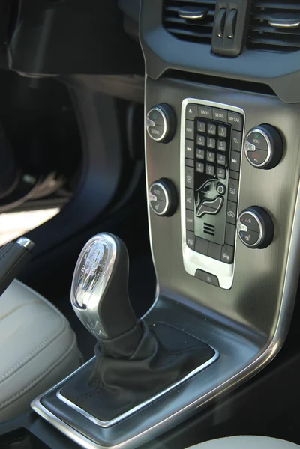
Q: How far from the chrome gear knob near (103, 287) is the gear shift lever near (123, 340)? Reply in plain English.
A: approx 54 mm
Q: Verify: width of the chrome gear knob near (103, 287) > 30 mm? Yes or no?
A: Yes
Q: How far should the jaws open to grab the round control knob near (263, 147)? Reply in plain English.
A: About 38 mm, judging by the image.
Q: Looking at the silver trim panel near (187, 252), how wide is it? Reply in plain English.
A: Maybe 56 mm.
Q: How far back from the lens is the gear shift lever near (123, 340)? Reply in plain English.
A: 788 mm or so.
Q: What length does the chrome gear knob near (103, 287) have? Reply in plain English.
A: 91 mm or so.
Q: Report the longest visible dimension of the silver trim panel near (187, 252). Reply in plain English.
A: That's around 185 mm.
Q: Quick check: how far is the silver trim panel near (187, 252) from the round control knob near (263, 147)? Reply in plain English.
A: About 167 mm.
